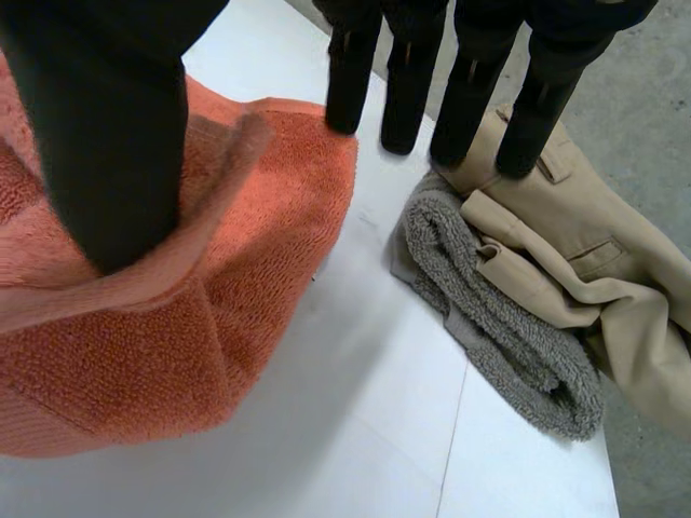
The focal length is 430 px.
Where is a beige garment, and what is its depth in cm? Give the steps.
Position in the image: (610, 267)
Opposite edges: (544, 319), (648, 221)
Size in pixels = √((648 − 544)² + (319 − 221)²) = 143 px
True size ≈ 7.6 cm
Depth = focal length × true size ÷ size in pixels = 430 × 7.6 ÷ 143 = 22.9 cm
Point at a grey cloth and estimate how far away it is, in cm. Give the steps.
Position in the image: (536, 364)
Opposite edges: (404, 208), (591, 435)
Size in pixels = √((591 − 404)² + (435 − 208)²) = 294 px
True size ≈ 18.3 cm
Depth = focal length × true size ÷ size in pixels = 430 × 18.3 ÷ 294 = 26.8 cm
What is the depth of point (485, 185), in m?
0.257
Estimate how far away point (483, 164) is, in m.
0.252
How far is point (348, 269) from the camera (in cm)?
27.9
